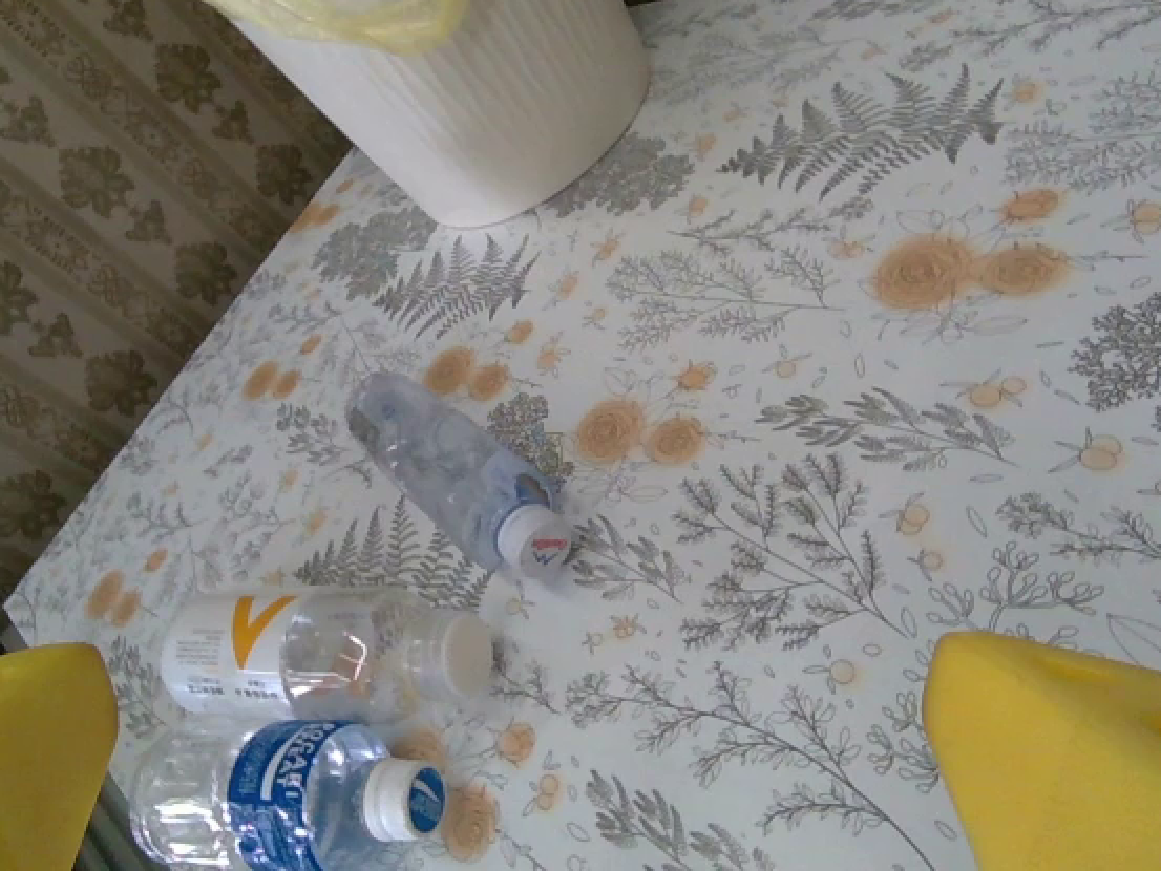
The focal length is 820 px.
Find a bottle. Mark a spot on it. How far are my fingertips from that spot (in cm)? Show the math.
Where the fingertips would meet: at (520, 678), depth ≈ 9.3 cm
Bottle: at (488, 498), depth ≈ 40.5 cm
Ahead = object depth − fingertip depth = 40.5 − 9.3 = 31.2 cm
Right of the fingertips ≈ -1.2 cm
Down from the fingertips ≈ 2.9 cm
Distance = √(ahead² + right² + down²) = √(31.2² + (-1.2)² + 2.9²) = 31.4 cm
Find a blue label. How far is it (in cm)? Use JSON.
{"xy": [267, 781], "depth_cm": 34.5}
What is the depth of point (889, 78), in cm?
48.1
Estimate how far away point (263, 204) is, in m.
0.893
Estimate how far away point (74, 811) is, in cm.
8.7
